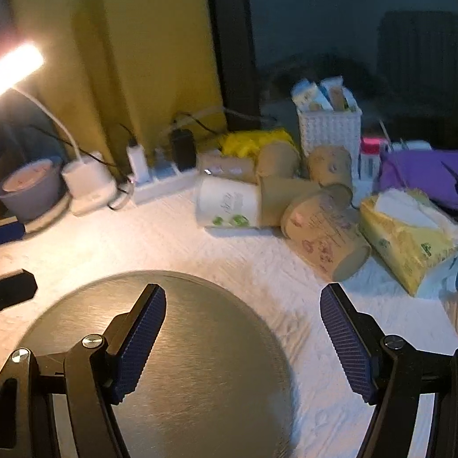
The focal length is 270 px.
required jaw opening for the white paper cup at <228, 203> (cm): 8
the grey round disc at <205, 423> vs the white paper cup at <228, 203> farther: white paper cup
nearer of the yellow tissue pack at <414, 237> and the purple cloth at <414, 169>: yellow tissue pack
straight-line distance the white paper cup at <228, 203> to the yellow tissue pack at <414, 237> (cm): 22
